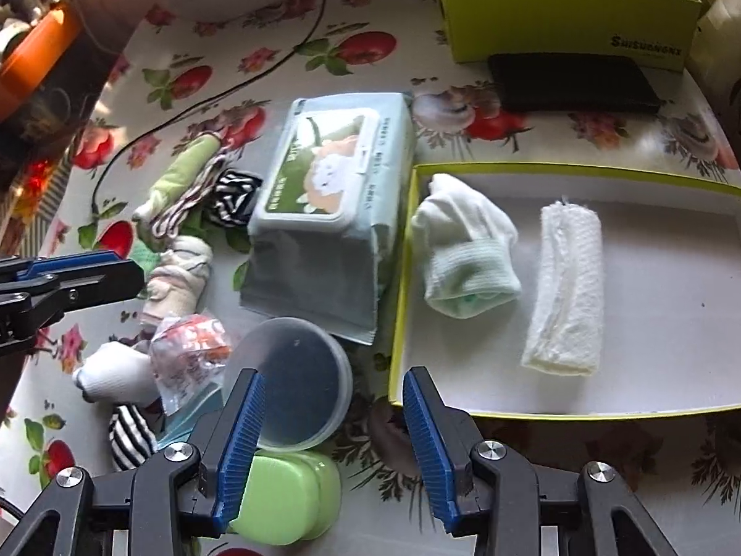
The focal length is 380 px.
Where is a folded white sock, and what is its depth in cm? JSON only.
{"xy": [465, 246], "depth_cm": 19.8}
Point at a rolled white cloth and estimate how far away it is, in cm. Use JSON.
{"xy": [569, 286], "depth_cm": 18.5}
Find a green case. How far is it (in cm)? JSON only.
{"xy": [285, 496], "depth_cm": 16.4}
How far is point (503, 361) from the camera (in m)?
0.208
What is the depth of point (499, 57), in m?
0.288
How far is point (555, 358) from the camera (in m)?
0.179
